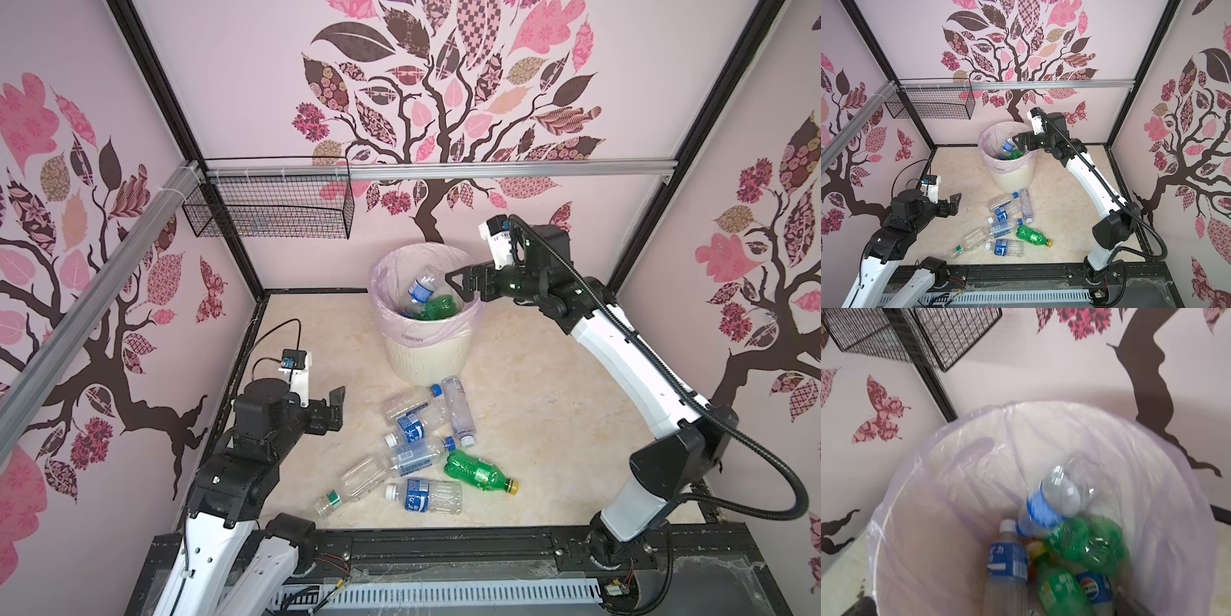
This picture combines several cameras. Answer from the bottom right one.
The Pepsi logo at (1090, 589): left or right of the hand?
right
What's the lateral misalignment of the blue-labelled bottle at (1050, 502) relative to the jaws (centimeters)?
8.8 cm right
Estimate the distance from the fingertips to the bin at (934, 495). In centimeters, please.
approx. 21.8 cm
